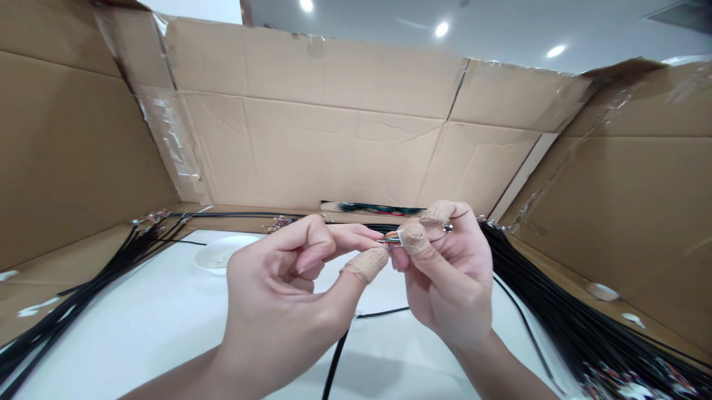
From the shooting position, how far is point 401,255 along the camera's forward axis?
117mm

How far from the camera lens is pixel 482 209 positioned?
712 mm

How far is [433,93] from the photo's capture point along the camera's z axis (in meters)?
0.478

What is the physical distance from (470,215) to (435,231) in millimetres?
30

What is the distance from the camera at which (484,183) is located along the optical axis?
64.3 cm

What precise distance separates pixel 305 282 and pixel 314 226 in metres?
0.056

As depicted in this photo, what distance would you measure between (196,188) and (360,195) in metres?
0.549

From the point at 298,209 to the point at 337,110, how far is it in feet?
1.485

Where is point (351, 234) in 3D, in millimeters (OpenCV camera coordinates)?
(-7, 32, 117)

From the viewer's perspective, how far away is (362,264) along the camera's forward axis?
10.2 cm

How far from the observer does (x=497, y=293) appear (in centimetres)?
39.0

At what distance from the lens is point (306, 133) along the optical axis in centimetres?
53.1

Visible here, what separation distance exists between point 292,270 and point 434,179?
0.608 metres

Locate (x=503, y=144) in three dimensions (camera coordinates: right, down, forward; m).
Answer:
(0.448, -0.225, 0.571)

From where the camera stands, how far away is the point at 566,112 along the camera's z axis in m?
0.525

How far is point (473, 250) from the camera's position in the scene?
118 millimetres

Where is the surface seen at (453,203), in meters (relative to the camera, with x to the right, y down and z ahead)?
(0.066, 0.006, 0.130)

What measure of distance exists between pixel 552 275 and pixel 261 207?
91.9cm
